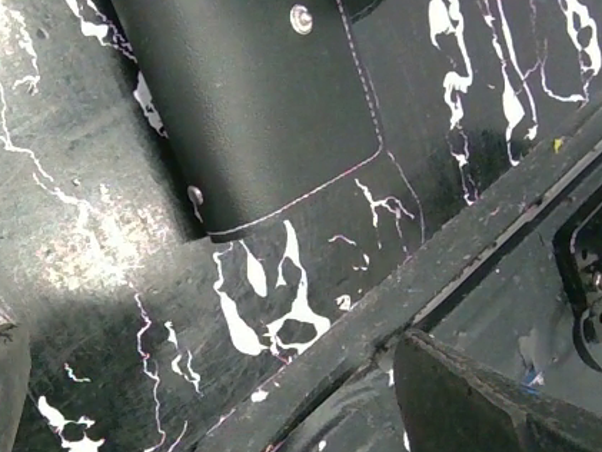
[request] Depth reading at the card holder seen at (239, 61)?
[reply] 0.180 metres.
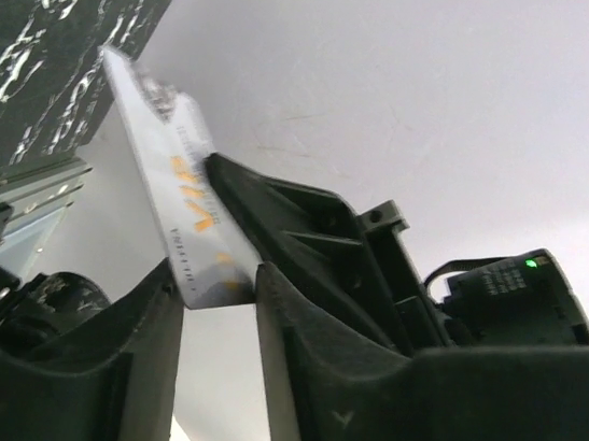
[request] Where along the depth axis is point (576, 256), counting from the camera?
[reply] 0.633 metres.
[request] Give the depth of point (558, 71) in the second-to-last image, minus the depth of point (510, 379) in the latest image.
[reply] 0.298 metres.
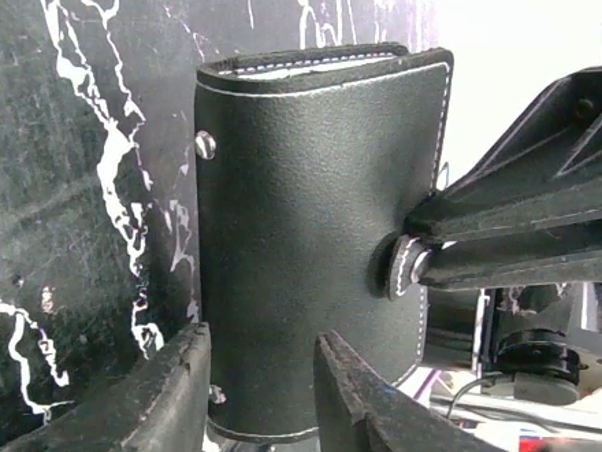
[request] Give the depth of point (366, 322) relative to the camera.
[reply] 0.161 metres.
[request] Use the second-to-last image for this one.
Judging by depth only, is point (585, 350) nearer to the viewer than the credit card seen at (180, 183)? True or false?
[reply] True.
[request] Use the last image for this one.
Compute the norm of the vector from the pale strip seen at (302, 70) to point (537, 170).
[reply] 0.073 metres.
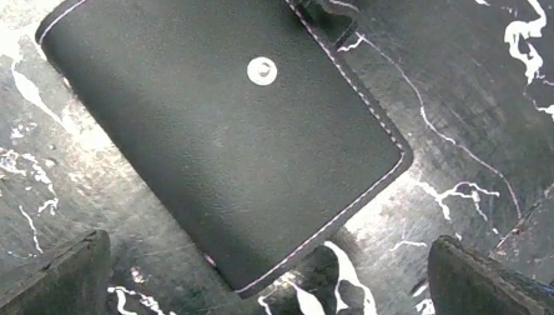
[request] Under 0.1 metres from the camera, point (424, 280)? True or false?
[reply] False.
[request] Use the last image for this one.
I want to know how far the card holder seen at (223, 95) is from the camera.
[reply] 0.166 metres.
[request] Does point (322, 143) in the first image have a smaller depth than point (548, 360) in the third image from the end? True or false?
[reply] False.
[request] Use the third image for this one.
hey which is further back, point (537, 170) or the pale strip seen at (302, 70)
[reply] Point (537, 170).
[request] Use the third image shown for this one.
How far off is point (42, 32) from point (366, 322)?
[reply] 0.104 metres.
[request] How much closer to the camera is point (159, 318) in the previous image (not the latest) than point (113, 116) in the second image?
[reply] 0.389 metres.
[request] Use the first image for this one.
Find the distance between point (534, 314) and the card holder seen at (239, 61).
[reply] 0.217 metres.
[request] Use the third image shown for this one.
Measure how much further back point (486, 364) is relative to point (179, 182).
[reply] 0.228 metres.
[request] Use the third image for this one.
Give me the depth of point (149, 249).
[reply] 0.149 metres.
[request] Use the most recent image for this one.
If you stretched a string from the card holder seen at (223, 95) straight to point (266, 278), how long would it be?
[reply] 0.057 metres.
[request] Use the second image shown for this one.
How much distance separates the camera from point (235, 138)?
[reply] 0.572 metres.
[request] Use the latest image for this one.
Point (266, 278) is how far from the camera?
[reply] 0.164 metres.
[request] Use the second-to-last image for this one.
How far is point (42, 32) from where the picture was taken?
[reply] 0.112 metres.
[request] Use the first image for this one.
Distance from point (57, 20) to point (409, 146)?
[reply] 0.147 metres.
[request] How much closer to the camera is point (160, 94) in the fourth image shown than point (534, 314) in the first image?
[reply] 0.162 metres.
